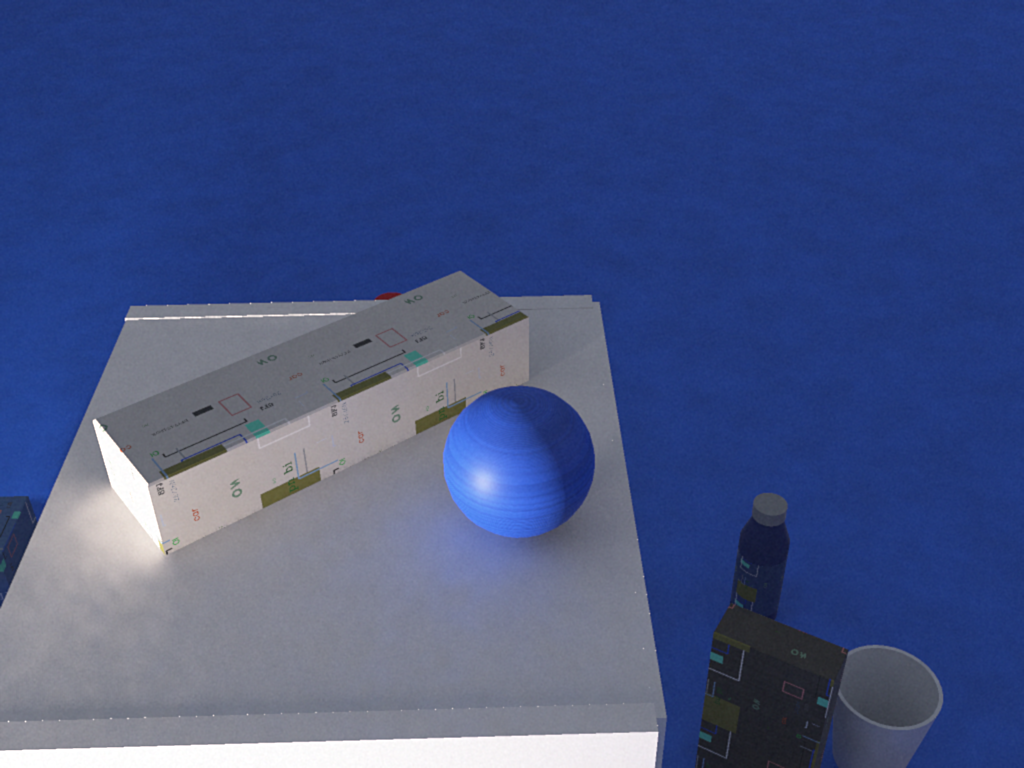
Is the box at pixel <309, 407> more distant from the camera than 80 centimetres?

No

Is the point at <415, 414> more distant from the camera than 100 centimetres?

No

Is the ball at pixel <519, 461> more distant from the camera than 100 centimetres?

No

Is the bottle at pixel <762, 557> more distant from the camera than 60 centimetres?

Yes

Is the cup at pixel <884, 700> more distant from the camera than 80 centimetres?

Yes

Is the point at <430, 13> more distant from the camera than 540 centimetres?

No

